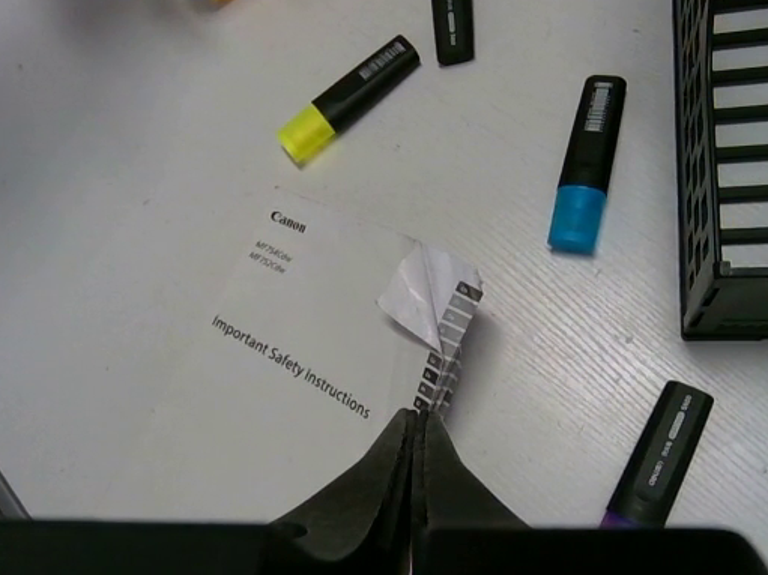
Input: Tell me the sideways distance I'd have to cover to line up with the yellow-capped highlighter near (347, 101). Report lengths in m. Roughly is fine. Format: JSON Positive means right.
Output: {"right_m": -0.06}
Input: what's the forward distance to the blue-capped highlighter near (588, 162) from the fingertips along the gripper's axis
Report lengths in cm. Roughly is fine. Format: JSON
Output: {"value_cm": 21}
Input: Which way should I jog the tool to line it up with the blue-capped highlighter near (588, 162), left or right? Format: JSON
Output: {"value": "right"}
